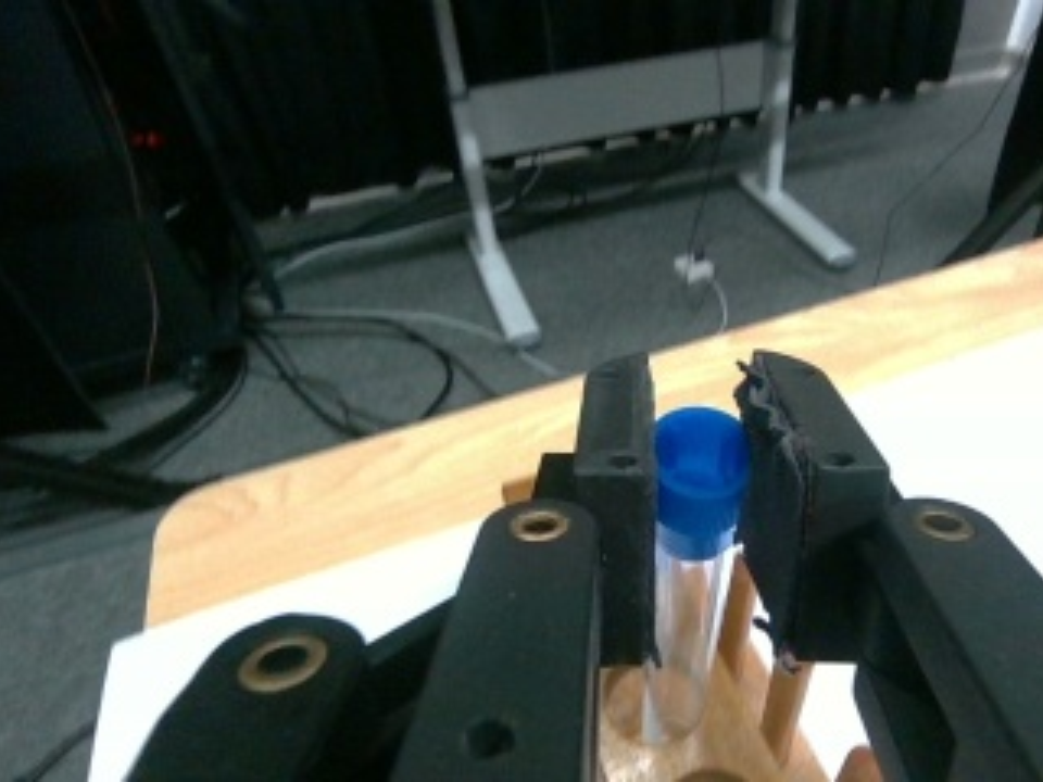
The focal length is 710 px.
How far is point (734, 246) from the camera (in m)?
1.689
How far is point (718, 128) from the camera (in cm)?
221.5
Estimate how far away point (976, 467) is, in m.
0.319
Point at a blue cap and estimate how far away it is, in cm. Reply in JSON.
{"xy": [702, 441], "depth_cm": 9.7}
